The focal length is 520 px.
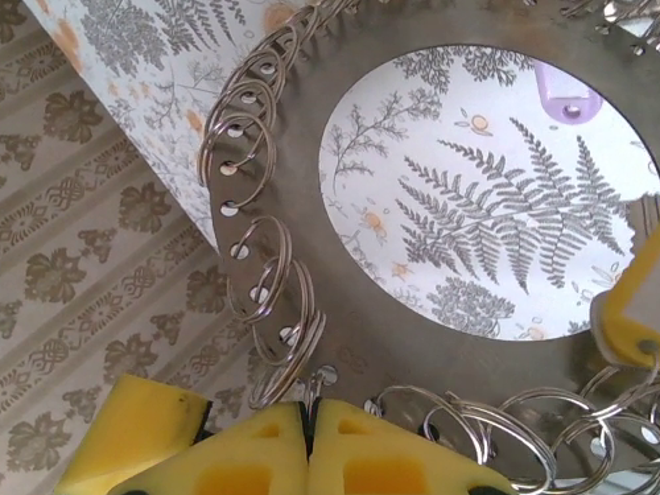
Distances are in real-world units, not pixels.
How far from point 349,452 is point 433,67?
0.654ft

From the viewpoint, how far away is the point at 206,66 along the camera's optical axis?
14.17 inches

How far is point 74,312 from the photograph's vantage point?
0.610 meters

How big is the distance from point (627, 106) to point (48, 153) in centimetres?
61.0

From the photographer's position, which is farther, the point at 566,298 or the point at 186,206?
the point at 186,206

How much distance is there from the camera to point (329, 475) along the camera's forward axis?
0.066m

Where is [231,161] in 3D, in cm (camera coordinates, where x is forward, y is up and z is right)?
(12.5, 2.1, -2.4)

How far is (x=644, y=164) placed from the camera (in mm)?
200

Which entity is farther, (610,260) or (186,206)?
(186,206)

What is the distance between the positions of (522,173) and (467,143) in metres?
0.029

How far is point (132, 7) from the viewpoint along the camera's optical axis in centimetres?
37.2

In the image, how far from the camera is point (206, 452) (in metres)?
0.072

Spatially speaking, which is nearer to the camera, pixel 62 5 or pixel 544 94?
pixel 544 94

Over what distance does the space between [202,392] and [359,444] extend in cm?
67.1

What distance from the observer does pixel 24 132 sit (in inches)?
22.93

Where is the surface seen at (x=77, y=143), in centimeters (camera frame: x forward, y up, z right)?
(61.4, 12.9, -31.3)

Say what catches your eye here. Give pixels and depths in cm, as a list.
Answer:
- small violet tag (561, 91): 20.1 cm

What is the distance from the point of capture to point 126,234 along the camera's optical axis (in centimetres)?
64.5
